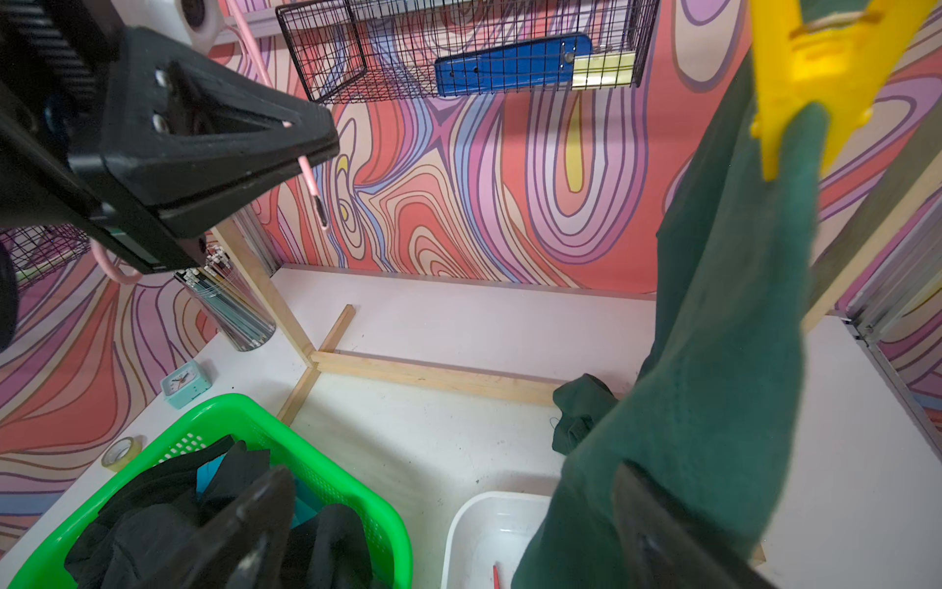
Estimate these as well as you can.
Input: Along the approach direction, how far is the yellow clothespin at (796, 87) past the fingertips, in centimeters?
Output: approx. 1.4 centimeters
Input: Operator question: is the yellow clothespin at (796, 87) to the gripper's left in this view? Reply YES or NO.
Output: NO
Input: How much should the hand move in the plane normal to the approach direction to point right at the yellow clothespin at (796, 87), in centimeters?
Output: 6.3 centimeters to the right, then 9.3 centimeters up
